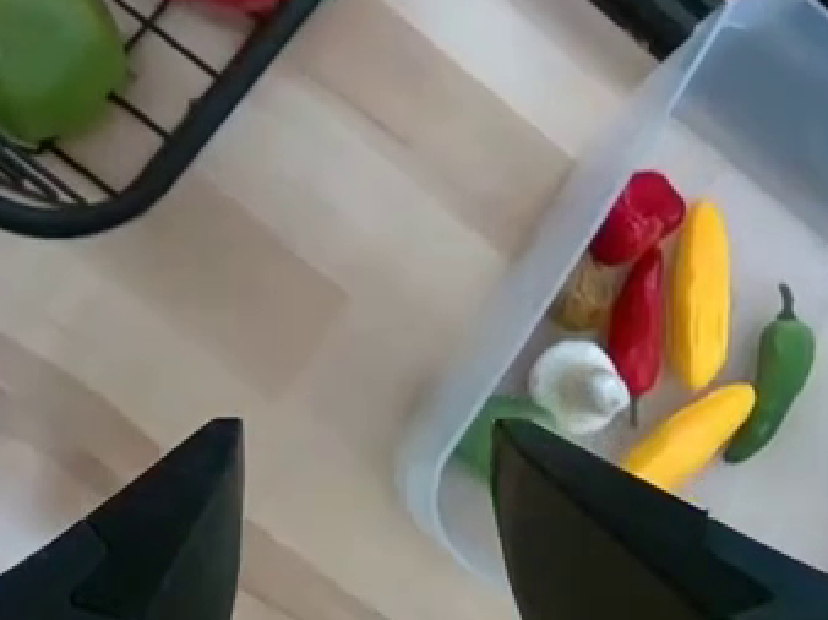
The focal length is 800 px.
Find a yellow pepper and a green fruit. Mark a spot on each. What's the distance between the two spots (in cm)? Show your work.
Yellow pepper: at (699, 290), depth ~ 26.4 cm
Green fruit: at (25, 52), depth ~ 20.8 cm
Gap across the image ~ 21.3 cm
Depth gap = 26.4 - 20.8 = 5.6 cm
Total distance = sqrt(gap across the image**2 + depth gap**2) = sqrt(21.3**2 + 5.6**2) = 22.0 cm
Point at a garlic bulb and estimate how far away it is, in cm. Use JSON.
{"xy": [581, 388], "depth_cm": 24.8}
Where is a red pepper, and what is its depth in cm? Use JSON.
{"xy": [640, 214], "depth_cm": 25.4}
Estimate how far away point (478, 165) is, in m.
0.273
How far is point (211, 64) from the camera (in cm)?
25.8
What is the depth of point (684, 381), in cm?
26.7
